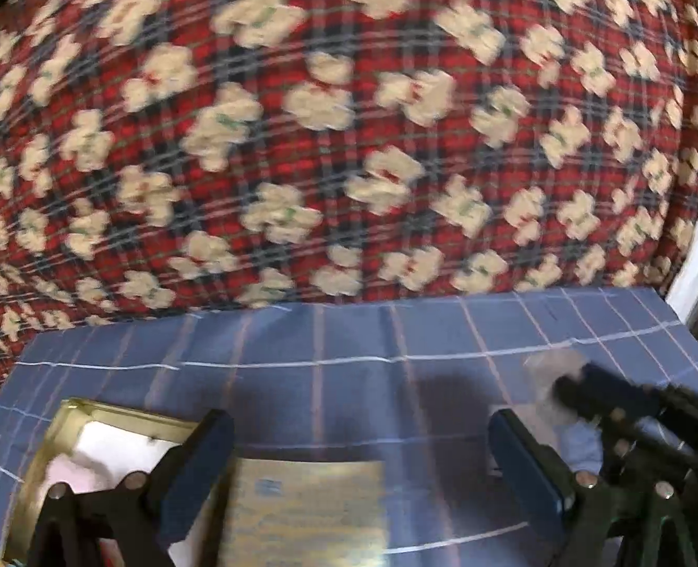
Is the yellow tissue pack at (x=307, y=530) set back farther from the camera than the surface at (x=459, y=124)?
No
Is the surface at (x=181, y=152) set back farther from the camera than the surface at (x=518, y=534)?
Yes
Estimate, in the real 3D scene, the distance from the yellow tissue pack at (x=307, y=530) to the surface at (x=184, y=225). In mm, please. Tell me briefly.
Somewhere around 300 mm.
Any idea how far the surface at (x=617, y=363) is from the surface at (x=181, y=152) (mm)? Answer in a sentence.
My estimate is 534 mm.
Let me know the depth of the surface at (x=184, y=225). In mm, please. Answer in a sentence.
I'd say 303 mm.
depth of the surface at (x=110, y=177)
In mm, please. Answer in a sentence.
The surface at (x=110, y=177) sits about 251 mm away.
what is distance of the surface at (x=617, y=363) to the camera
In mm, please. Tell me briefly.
279 mm from the camera.
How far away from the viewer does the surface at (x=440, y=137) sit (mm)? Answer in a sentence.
It's about 288 mm away.
